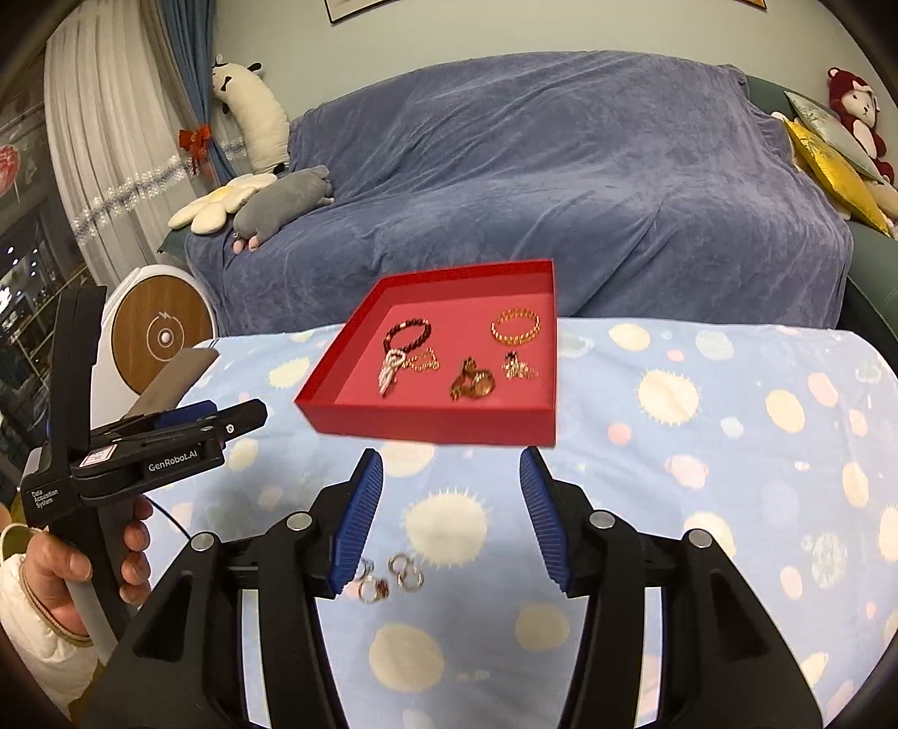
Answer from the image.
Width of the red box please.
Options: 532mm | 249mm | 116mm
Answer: 249mm
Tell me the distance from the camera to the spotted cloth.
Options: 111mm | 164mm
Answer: 164mm
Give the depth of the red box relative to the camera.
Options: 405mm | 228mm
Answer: 405mm
